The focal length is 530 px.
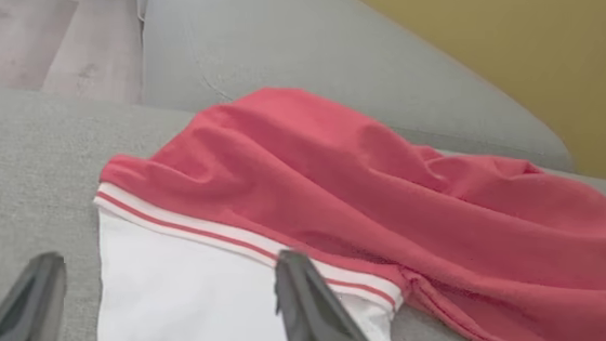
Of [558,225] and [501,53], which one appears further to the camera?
[501,53]

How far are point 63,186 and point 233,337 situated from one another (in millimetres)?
137

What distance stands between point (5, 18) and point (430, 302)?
6.244ft

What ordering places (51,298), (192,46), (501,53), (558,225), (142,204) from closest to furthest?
1. (51,298)
2. (142,204)
3. (558,225)
4. (192,46)
5. (501,53)

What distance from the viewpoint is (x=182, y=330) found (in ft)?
0.703

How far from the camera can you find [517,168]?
324mm

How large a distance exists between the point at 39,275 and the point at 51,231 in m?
0.176

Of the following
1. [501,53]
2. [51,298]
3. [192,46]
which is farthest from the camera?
[501,53]

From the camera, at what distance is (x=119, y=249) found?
245 mm

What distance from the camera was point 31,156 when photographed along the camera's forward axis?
0.981ft

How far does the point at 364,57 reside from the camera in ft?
2.759

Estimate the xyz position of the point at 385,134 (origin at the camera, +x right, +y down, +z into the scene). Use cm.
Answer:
(4.1, -1.8, 29.6)

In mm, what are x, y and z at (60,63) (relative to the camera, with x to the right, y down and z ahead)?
(-713, -328, 1491)

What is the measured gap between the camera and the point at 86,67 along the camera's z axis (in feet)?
4.968

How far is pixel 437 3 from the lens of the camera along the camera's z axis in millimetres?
1313

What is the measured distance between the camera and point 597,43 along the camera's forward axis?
2.949 feet

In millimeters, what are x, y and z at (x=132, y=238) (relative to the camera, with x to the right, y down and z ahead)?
(-85, 34, 256)

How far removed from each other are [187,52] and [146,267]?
0.598m

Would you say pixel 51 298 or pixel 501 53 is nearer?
pixel 51 298

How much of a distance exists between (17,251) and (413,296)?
19.5 centimetres

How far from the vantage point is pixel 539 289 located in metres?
0.276

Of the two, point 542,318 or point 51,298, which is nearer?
point 51,298

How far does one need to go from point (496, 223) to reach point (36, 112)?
1.006ft
